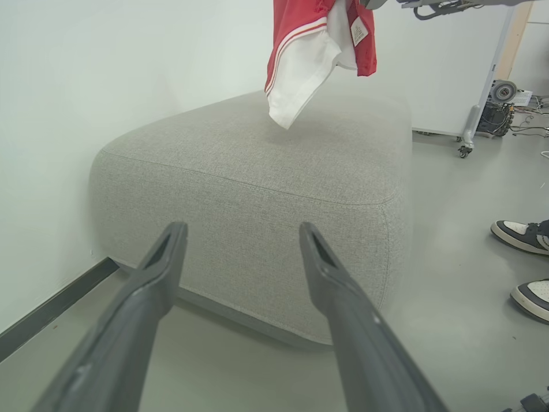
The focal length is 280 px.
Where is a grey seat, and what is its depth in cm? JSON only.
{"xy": [250, 174], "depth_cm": 39.1}
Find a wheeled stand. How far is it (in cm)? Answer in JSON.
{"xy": [475, 98], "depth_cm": 145.7}
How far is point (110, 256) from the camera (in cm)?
57.2
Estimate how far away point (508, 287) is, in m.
0.67
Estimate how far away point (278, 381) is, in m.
0.47
